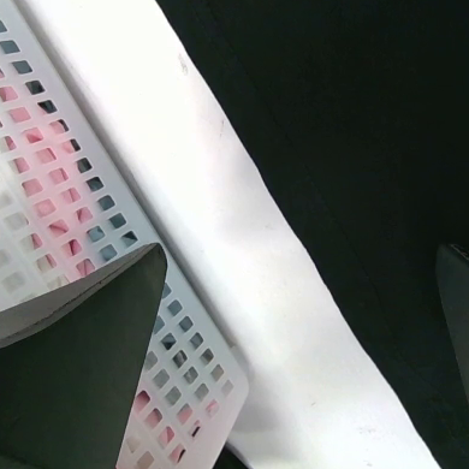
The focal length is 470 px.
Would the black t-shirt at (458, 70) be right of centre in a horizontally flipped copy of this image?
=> no
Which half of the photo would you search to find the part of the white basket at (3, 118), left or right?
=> left
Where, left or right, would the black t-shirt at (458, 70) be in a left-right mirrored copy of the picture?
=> left
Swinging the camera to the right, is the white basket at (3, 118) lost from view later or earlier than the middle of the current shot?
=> earlier
